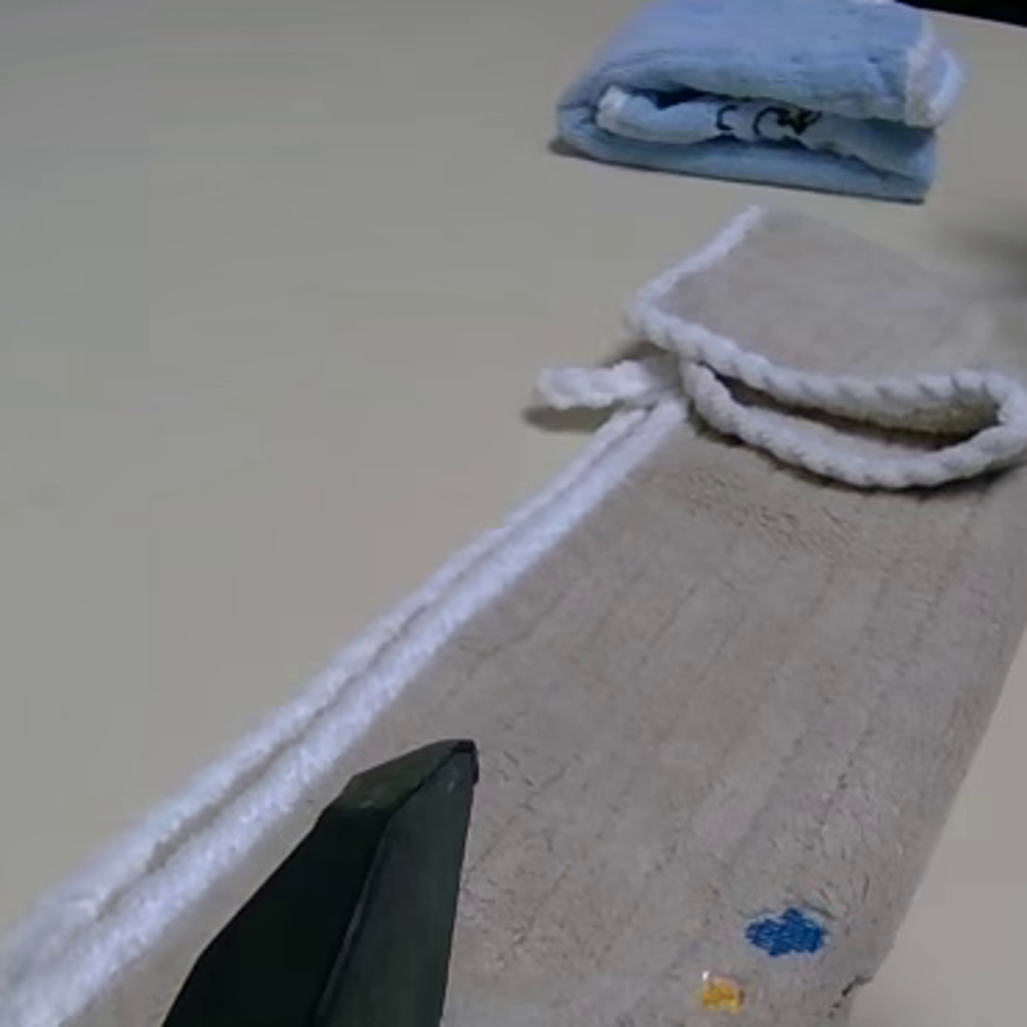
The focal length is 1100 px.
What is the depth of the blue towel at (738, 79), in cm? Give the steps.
Actual span ≈ 14.7 cm
Edges: (597, 62), (952, 106)
Span in the image = √((952 - 597)² + (106 - 62)²) = 358 px
Depth = focal length × actual span / span in the image = 1100 × 14.7 / 358 = 45.2 cm
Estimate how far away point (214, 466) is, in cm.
29.2
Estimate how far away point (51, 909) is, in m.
0.189
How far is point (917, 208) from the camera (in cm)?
45.6
